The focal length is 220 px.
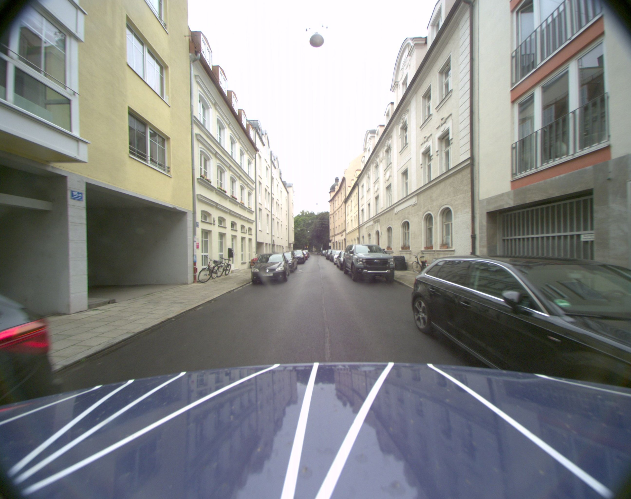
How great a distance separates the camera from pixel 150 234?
30.7ft

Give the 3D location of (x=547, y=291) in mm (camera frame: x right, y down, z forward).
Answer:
(2997, 505, 2875)

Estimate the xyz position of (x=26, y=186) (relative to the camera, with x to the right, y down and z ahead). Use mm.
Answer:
(-6428, -1445, 4902)

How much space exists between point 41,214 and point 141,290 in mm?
4992

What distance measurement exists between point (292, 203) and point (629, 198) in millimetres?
42007

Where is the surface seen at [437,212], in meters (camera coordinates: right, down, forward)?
(5.90, -1.94, 10.88)

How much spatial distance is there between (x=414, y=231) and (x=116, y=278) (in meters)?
15.1

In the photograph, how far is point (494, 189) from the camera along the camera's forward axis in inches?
288

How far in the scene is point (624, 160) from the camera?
422 centimetres

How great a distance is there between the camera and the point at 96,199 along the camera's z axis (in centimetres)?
724

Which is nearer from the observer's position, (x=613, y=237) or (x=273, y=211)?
(x=613, y=237)

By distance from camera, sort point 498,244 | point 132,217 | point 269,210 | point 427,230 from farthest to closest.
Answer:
1. point 269,210
2. point 427,230
3. point 132,217
4. point 498,244

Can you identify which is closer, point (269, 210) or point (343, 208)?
point (269, 210)

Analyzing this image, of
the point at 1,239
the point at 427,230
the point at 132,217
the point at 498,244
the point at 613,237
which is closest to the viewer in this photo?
the point at 613,237

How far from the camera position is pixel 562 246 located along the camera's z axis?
5803 millimetres

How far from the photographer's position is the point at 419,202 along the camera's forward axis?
12801mm

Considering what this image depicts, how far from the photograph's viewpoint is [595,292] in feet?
7.10

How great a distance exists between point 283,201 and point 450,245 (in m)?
30.0

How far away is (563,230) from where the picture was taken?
570 centimetres

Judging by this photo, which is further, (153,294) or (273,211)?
(273,211)

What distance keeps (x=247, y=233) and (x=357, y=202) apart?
65.5 ft

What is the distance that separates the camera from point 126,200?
21.9ft

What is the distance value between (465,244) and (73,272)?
1212cm
